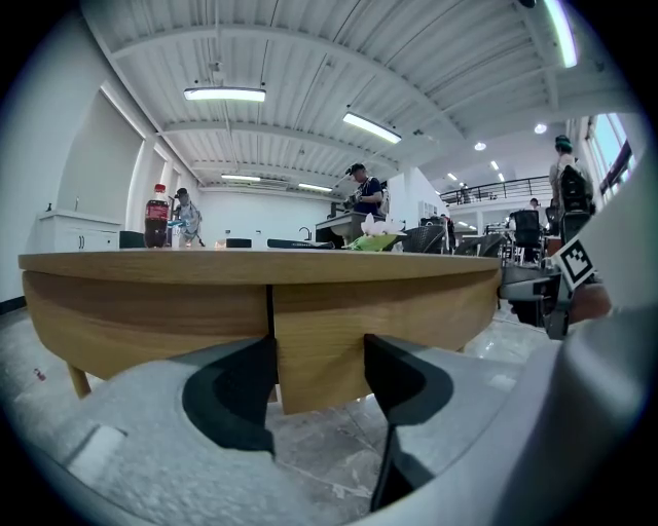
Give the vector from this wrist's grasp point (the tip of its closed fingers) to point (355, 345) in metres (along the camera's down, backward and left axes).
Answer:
(-0.008, 0.033, -0.008)

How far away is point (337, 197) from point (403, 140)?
3269 mm

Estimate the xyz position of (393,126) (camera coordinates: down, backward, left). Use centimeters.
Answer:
(-261.4, -229.5, -131.5)

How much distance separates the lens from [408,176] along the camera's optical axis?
3343 millimetres

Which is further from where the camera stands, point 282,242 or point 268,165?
point 268,165

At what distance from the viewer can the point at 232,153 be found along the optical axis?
10.137 ft

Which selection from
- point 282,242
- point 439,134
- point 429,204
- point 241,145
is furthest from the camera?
point 429,204

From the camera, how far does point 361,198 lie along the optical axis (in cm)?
172.1

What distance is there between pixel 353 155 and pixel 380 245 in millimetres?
3954

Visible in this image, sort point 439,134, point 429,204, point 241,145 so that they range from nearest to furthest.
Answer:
point 439,134
point 241,145
point 429,204

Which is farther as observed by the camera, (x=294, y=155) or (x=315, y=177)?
(x=315, y=177)

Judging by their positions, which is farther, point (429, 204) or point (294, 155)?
point (429, 204)

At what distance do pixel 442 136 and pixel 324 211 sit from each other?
419.1 cm

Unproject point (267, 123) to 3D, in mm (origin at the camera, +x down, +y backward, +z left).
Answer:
(-2717, -2349, 1115)

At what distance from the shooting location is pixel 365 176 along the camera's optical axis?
5.929 ft

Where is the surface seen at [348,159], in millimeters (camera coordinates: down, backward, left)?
(-2774, -3741, -624)

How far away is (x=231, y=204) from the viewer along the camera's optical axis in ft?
15.12

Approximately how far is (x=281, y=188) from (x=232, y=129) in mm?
2872

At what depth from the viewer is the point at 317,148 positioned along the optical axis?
3306 mm

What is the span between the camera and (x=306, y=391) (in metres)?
0.07

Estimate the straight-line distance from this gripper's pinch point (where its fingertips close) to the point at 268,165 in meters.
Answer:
5.14

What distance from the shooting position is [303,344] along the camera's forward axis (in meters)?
0.07

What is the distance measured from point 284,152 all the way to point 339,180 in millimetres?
1936

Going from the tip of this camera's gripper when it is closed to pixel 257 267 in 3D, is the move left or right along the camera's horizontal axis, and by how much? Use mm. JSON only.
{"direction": "left", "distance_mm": 33}

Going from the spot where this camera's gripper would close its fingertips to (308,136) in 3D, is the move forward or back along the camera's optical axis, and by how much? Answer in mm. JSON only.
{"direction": "forward", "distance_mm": 2583}

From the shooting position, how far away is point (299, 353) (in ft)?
0.22

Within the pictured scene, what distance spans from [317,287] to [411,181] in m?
4.38
